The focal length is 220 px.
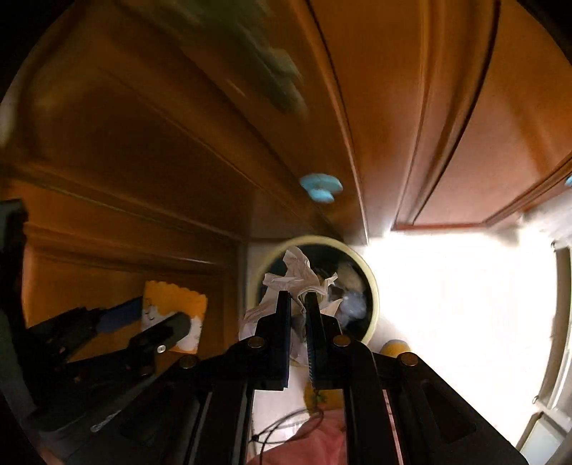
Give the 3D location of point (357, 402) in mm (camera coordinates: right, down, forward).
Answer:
(18, 43, 47)

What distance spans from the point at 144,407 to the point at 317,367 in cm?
6.0

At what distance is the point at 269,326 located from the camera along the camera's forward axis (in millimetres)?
92

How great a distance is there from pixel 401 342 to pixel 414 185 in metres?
0.418

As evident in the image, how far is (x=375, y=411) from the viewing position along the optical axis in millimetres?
43

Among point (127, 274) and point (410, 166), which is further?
point (127, 274)

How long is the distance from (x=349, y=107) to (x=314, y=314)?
0.558ft

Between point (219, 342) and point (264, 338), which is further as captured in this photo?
point (219, 342)

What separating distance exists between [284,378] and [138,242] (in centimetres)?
43.2

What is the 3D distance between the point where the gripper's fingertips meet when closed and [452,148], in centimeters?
26.1

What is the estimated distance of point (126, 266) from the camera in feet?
1.168

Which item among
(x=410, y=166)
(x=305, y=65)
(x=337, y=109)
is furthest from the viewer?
(x=410, y=166)

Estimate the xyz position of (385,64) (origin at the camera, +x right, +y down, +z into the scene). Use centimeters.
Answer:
(6.9, -13.2, 11.2)

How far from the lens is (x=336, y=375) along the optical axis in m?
0.066

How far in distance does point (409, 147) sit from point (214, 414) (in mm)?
277

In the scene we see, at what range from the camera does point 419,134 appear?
0.187 metres

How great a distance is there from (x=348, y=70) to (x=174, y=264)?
1.658 feet

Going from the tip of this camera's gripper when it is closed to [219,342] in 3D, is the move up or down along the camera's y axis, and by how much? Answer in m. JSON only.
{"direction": "down", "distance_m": 0.258}

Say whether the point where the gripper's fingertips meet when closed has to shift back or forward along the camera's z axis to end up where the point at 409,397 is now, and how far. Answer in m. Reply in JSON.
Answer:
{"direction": "back", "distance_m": 0.081}

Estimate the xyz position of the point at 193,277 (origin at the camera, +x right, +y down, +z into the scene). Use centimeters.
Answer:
(-25.3, 8.4, 53.1)

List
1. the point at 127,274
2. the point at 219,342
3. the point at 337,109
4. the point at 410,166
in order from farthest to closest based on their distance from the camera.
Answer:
1. the point at 219,342
2. the point at 127,274
3. the point at 410,166
4. the point at 337,109

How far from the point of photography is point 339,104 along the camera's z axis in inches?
6.36

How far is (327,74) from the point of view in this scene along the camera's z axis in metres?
0.129

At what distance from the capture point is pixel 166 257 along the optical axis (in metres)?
0.445

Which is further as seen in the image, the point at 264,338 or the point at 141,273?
the point at 141,273

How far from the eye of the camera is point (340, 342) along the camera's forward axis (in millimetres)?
76

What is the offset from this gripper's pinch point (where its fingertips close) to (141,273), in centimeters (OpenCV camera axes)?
(-31.6, 2.4, 26.0)
